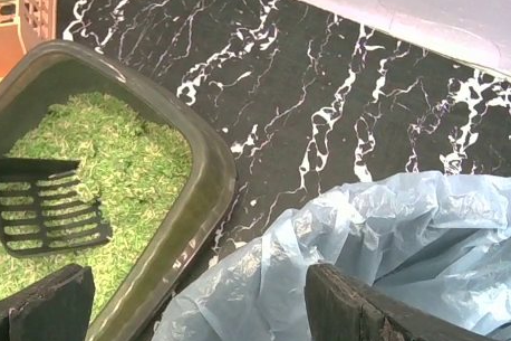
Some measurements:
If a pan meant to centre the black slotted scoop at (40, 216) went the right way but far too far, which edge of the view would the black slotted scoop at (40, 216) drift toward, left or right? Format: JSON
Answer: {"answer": "right"}
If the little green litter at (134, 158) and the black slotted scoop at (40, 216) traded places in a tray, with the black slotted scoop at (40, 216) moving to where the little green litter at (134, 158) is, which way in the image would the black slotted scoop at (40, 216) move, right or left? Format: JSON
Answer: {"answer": "right"}
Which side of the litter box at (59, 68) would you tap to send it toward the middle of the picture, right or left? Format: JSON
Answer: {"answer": "left"}
